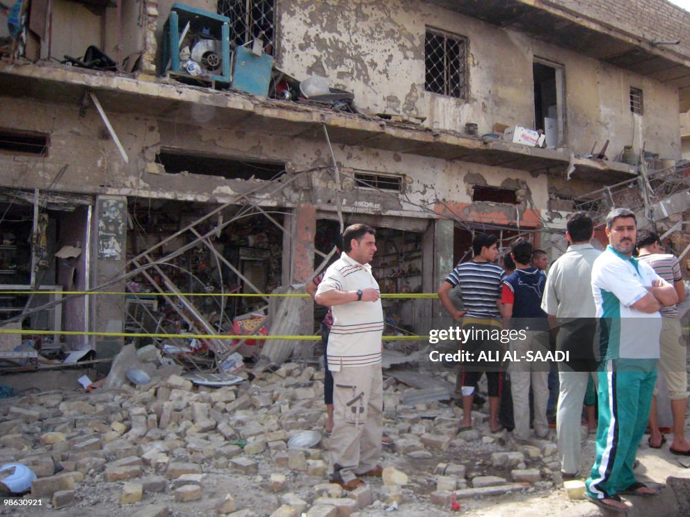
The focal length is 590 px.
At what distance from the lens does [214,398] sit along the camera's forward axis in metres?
6.30

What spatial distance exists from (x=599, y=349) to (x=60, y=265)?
802cm

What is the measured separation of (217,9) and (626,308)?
8092mm

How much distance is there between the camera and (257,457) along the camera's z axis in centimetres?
464

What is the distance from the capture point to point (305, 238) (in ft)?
31.6

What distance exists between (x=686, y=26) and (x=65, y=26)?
1358 centimetres

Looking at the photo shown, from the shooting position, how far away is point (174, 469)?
4118 mm

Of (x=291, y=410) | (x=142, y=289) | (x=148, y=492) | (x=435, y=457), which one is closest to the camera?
(x=148, y=492)

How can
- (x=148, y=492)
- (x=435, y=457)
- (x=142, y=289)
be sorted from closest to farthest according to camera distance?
(x=148, y=492) → (x=435, y=457) → (x=142, y=289)

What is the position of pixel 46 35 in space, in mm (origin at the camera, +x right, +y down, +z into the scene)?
(-3955, -2951, 7872)

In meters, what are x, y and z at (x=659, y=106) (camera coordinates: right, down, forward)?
(7.82, -3.79, 14.70)

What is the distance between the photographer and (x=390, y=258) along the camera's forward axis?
41.4ft

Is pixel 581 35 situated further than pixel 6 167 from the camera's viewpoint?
Yes

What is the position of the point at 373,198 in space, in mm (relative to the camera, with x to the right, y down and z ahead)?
(500, -1042, 10255)

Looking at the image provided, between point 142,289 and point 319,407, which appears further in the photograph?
point 142,289

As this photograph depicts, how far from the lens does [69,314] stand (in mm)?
8826

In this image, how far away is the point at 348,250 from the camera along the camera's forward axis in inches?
161

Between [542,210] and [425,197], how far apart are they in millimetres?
3039

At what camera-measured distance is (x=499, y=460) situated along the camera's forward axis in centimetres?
450

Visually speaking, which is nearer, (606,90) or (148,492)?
(148,492)

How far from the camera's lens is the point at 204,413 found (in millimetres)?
5639

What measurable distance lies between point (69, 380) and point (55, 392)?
0.58m

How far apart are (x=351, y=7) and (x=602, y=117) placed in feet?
21.7
